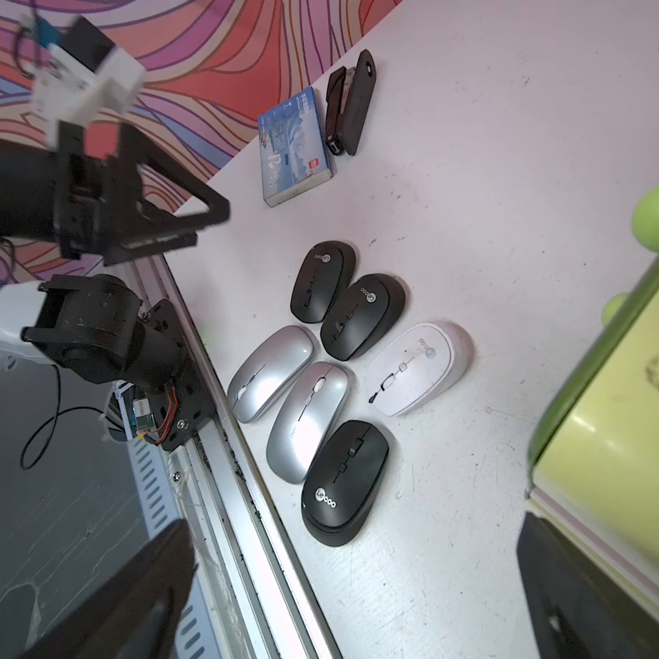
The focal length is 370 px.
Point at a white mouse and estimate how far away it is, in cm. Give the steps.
Pixel: (418, 367)
Edge pixels: (395, 339), (438, 393)
Size in the image = √((438 - 395)² + (393 - 339)²) = 69 px
True size ≈ 6.1 cm
Distance from the camera = focal length × true size / size in the image = 370 × 6.1 / 69 = 32.7 cm
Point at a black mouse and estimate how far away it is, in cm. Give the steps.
Pixel: (341, 486)
Edge pixels: (310, 467), (375, 495)
Size in the image = √((375 - 310)² + (495 - 467)²) = 71 px
True size ≈ 6.2 cm
Distance from the camera = focal length × true size / size in the image = 370 × 6.2 / 71 = 32.3 cm
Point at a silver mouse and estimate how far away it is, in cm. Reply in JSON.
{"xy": [311, 406], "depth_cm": 35.8}
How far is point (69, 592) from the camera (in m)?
0.39
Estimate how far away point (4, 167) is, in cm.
22.4
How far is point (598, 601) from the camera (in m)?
0.07
